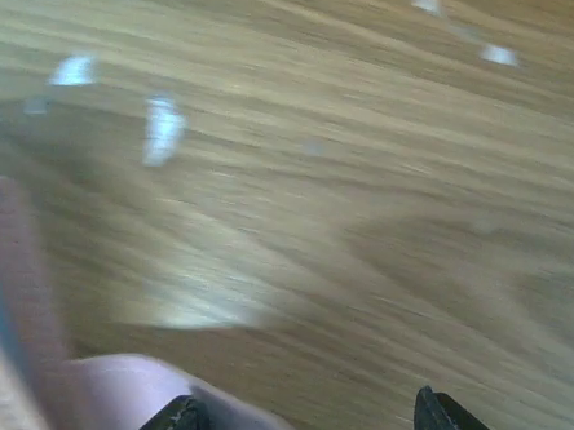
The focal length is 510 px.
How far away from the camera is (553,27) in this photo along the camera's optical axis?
0.100 metres

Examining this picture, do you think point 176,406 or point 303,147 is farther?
point 303,147

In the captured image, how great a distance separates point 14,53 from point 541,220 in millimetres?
121

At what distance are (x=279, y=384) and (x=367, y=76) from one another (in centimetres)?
6.8

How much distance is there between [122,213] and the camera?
115mm

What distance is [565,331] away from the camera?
0.099 m

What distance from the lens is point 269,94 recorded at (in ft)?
0.360

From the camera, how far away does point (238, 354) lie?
11.1cm

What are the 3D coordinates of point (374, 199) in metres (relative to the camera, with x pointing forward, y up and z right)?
(0.106, 0.003, 0.018)

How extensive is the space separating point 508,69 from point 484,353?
0.058 m

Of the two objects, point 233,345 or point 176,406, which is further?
point 233,345

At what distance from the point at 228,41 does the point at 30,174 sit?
0.055 m

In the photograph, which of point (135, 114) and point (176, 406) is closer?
point (176, 406)

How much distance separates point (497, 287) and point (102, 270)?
0.284ft

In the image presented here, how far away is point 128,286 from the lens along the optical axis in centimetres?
11.5

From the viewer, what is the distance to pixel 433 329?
0.340ft

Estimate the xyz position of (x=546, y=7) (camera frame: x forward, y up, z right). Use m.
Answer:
(0.100, 0.041, 0.051)

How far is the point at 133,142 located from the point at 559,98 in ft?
0.294

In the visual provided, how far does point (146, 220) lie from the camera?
11.4cm

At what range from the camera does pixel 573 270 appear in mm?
99

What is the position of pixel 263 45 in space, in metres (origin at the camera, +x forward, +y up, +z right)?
(0.110, 0.036, -0.005)
